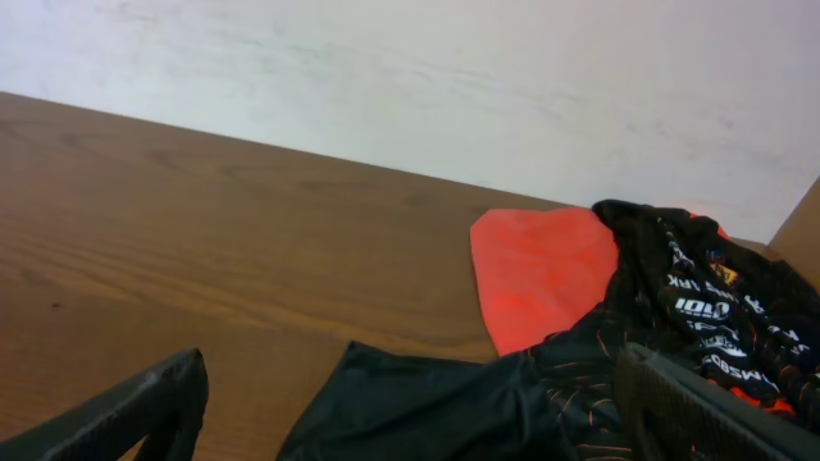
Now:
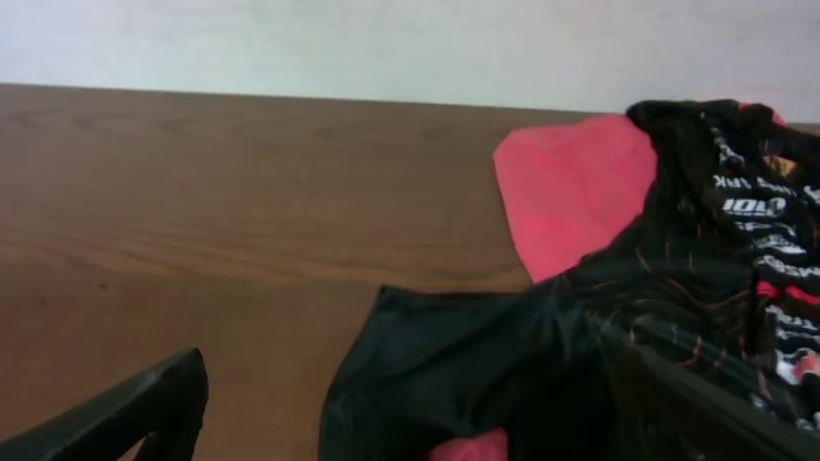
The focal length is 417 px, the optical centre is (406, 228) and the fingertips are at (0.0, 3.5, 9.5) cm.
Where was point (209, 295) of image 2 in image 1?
[171, 328]
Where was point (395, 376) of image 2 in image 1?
[354, 436]
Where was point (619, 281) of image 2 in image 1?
[580, 363]
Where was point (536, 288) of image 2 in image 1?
[501, 362]
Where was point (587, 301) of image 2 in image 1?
[549, 380]
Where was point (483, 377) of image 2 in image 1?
[443, 445]
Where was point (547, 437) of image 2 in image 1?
out of view
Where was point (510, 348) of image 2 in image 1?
[472, 419]
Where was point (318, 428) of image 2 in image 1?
out of view
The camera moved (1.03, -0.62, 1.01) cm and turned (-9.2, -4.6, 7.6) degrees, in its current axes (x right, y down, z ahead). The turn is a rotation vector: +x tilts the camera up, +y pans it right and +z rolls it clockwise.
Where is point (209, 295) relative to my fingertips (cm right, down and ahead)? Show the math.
In image 1: (171, 328)
Lens distortion: small
Without the rotation = (171, 328) rotated by (9.2, 4.6, -7.6) degrees = (229, 283)
Parallax in x = 229 - 209 = 20 px
Pixels from centre = 229 - 406 = -177 px
Depth = (focal length × move right - pixels from centre × move ahead) / parallax = (417 × 1.03 - (-177) × 1.01) / 20 = (429.51 - (-178.77)) / 20 = 608.28 / 20 = 30.4 cm
Right of the camera = (x - centre x) × depth / focal length = (209 - 406) × 30.4 / 417 = -14.4 cm
Down from the camera = (y - centre y) × depth / focal length = (295 - 228) × 30.4 / 417 = 4.9 cm
From the fingertips = (right, down, depth) - fingertips = (-14.4, 4.9, 30.4) - (0.0, 3.5, 9.5) = (-14.4, 1.4, 20.9) cm
Is that point where the fingertips would close? no
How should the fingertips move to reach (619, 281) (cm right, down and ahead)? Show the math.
In image 1: (580, 363)
Lens distortion: small, but there's too little parallax to triangulate reliably
Estimated depth ≈ 30.7 cm
Right of the camera = (x - centre x) × depth / focal length = (619 - 406) × 30.7 / 417 = 15.7 cm
Down from the camera = (y - centre y) × depth / focal length = (281 - 228) × 30.7 / 417 = 3.9 cm
From the fingertips = (right, down, depth) - fingertips = (15.7, 3.9, 30.7) - (0.0, 3.5, 9.5) = (15.7, 0.4, 21.2) cm
Is that point where the fingertips would close? no
